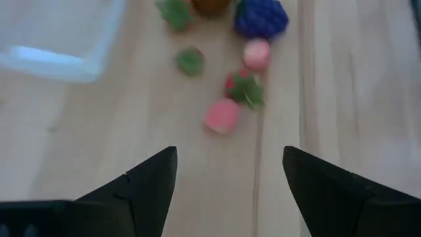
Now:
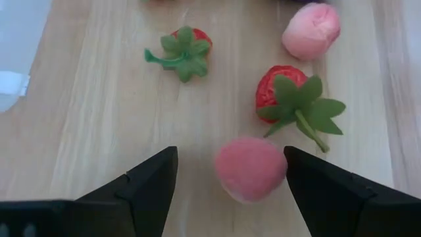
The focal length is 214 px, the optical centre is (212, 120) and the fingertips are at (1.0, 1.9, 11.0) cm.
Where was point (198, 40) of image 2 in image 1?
[197, 54]
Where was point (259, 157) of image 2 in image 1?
[227, 110]
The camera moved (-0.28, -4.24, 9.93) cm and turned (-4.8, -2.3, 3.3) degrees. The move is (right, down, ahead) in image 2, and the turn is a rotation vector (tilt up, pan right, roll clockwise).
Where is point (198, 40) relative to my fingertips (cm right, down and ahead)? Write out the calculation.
Match in image 1: (197, 54)
Lens distortion: small
Without the rotation = (197, 54) rotated by (4.8, 2.3, -3.3) degrees = (201, 35)
Shift in y = 35 − 40 = -5 px, too small to triangulate
Depth by eye ≈ 10.9 cm
Right of the camera = (x − centre x) × depth / focal length = (198 − 212) × 10.9 / 214 = -0.7 cm
Down from the camera = (y − centre y) × depth / focal length = (40 − 120) × 10.9 / 214 = -4.1 cm
From the fingertips = (right, down, depth) − fingertips = (-0.7, -4.1, 10.9) − (1.0, 1.9, 11.0) = (-1.7, -6.0, -0.1) cm
Would the fingertips close on that exact spot? no
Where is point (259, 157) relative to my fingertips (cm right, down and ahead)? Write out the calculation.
Match in image 1: (227, 110)
Lens distortion: small
Without the rotation = (227, 110) rotated by (4.8, 2.3, -3.3) degrees = (235, 91)
Shift in y = 91 − 157 = -66 px
Pixels from centre = 91 − 120 = -29 px
Depth = (focal length × move down − pixels from centre × move ahead) / shift = (214 × (-4.24) − (-29) × 9.93) / (-66) = (-907.36 − (-287.97)) / (-66) = -619.39 / (-66) = 9.4 cm
Right of the camera = (x − centre x) × depth / focal length = (259 − 212) × 9.4 / 214 = 2.1 cm
Down from the camera = (y − centre y) × depth / focal length = (157 − 120) × 9.4 / 214 = 1.6 cm
From the fingertips = (right, down, depth) − fingertips = (2.1, 1.6, 9.4) − (1.0, 1.9, 11.0) = (1.1, -0.3, -1.6) cm
Would the fingertips close on that exact spot? yes
